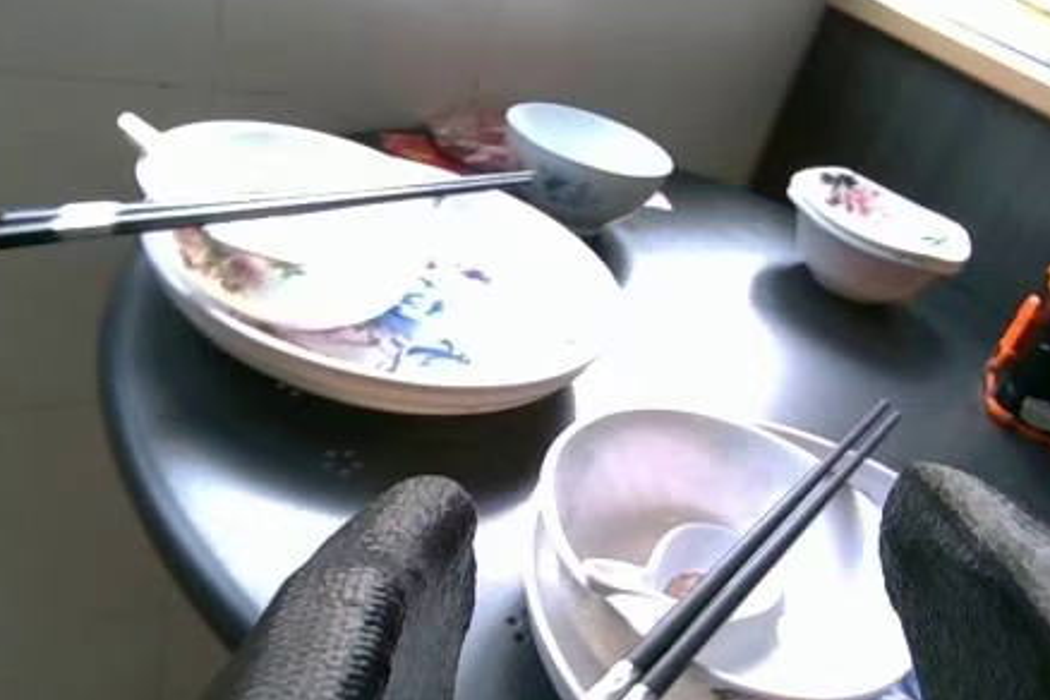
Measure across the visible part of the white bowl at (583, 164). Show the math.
Actual span ≈ 9.7 cm
Edges: (506, 113), (641, 204)
Apparent span = √((641 − 506)² + (204 − 113)²) = 163 px
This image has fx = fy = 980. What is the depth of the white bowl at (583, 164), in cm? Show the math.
Distance = focal length × actual span ÷ apparent span = 980 × 9.7 ÷ 163 = 58.3 cm
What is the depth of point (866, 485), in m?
0.416
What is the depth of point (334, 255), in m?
0.395
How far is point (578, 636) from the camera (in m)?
0.282
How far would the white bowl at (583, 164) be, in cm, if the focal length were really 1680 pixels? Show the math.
Distance = focal length × actual span ÷ apparent span = 1680 × 9.7 ÷ 163 = 100.0 cm
